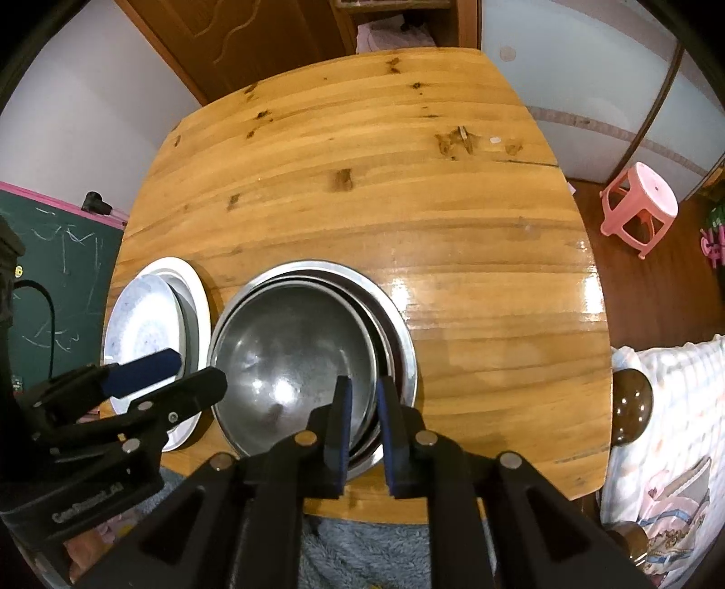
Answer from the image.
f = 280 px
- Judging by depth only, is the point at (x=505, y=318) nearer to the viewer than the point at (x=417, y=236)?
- Yes
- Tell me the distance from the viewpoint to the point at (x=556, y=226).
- 20.3 cm
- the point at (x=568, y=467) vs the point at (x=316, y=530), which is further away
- The point at (x=316, y=530)
